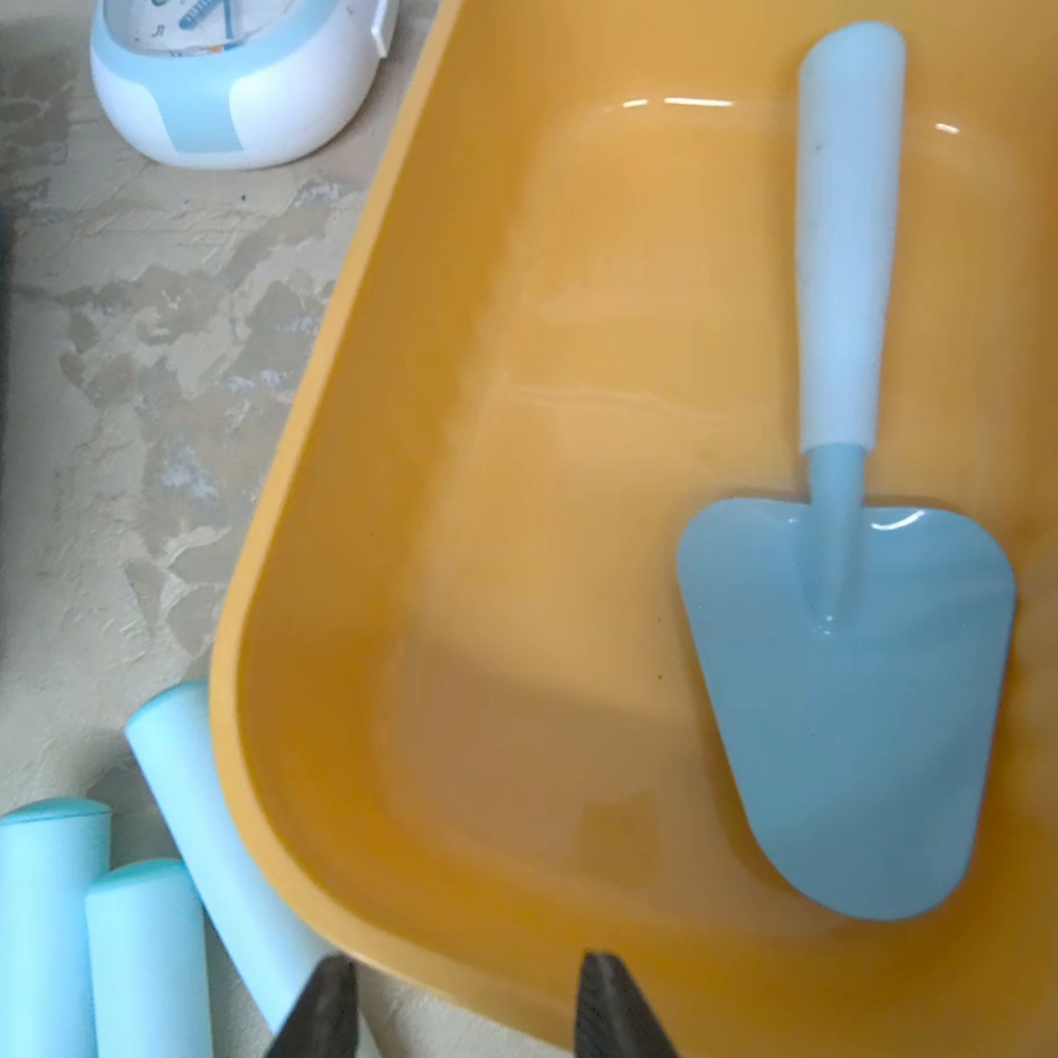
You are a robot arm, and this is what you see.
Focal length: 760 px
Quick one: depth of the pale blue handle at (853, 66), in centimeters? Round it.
19 centimeters

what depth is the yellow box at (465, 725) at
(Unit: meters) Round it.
0.19 meters

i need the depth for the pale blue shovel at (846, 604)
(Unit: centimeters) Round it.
17 centimeters

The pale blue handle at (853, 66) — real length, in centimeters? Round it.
10 centimeters

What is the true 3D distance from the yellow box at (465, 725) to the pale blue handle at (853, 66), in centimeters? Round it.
18 centimeters

